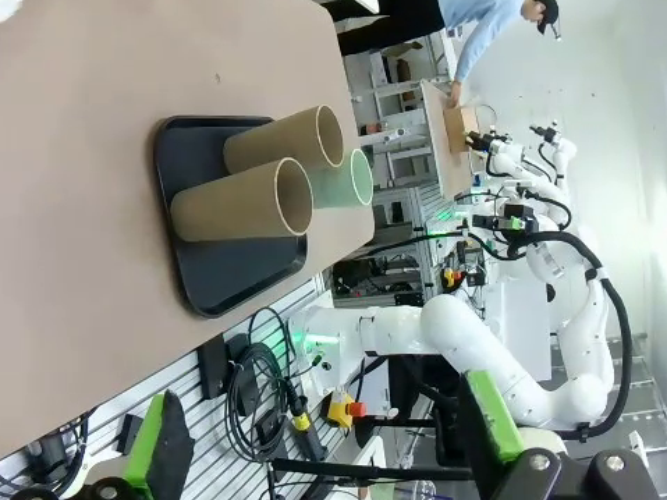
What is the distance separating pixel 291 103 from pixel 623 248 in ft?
15.549

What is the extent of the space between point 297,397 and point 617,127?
15.200 ft

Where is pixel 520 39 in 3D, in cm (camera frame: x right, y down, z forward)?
(191.3, -208.8, 454.7)

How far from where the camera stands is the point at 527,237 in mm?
1064

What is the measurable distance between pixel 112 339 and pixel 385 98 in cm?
398.2

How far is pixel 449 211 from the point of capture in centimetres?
275.9

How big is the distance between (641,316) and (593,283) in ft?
14.891

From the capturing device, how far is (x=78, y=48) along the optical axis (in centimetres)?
47.3

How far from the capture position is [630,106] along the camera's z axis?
424.4 cm

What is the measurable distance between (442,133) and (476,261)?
0.923 m

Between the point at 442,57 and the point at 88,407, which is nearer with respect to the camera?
the point at 88,407

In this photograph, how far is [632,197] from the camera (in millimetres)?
4414

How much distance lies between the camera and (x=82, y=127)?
0.476 meters

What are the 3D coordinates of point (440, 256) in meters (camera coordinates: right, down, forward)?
(0.558, 0.037, 2.585)

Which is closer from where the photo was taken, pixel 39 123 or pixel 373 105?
pixel 39 123

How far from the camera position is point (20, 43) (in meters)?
0.401

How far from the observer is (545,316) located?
2473mm

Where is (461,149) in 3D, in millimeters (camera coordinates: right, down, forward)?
(705, -542, 2664)

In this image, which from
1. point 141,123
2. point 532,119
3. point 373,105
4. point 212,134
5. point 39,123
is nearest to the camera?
point 39,123

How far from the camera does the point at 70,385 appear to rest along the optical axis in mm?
432

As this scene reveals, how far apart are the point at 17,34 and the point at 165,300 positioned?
1.127 ft

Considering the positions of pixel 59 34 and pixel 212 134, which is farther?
pixel 212 134

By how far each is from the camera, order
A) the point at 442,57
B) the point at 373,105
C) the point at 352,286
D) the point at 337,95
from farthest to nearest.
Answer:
the point at 373,105 > the point at 442,57 > the point at 352,286 > the point at 337,95
